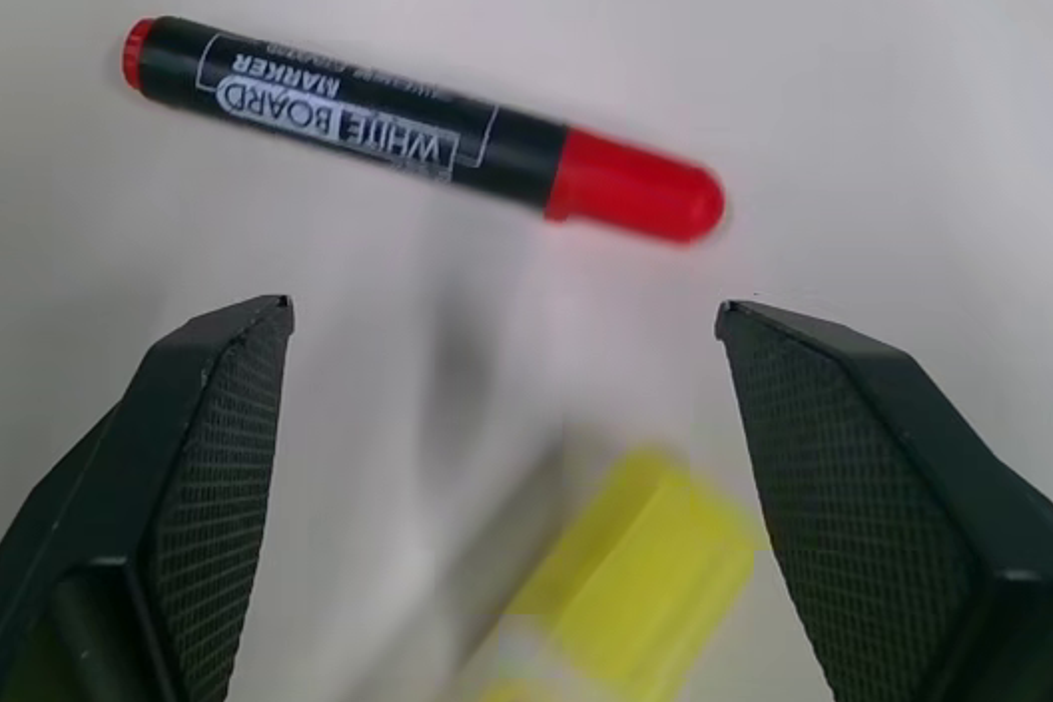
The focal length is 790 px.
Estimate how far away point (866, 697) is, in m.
0.068
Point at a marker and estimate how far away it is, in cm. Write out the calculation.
Pixel: (565, 172)
Edges: (125, 42), (718, 219)
Span in the image = √((718 − 125)² + (219 − 42)²) = 619 px
Real span ≈ 13.2 cm
Depth = focal length × real span ÷ span in the image = 790 × 13.2 ÷ 619 = 16.8 cm
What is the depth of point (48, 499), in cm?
6.1
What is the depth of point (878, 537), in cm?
6.6
